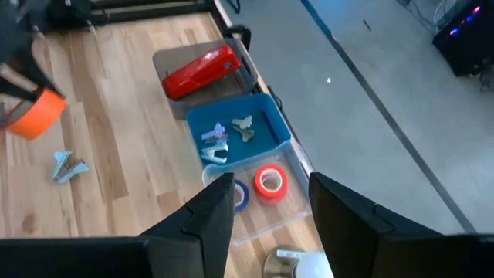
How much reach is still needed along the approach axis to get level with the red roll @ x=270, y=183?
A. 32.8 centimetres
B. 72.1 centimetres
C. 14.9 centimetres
A.

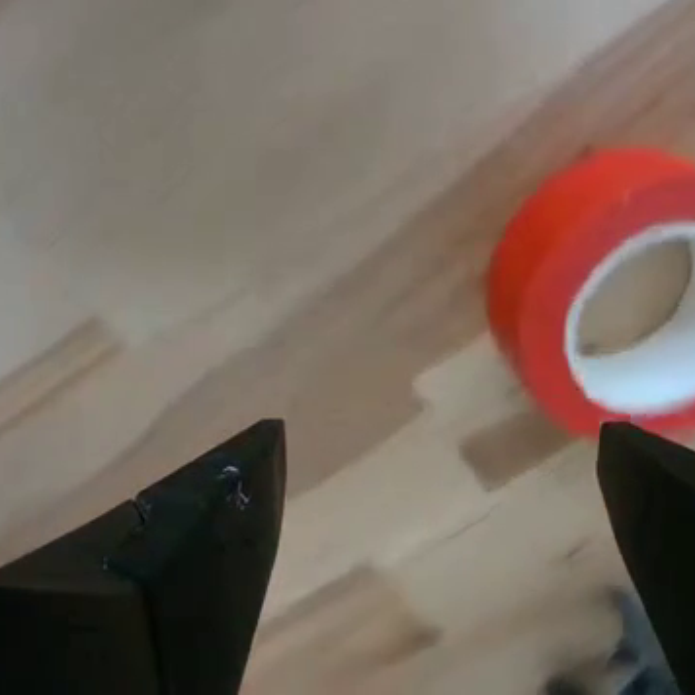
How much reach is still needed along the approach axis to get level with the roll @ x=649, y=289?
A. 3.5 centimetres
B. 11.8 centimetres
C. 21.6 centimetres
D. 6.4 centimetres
D.

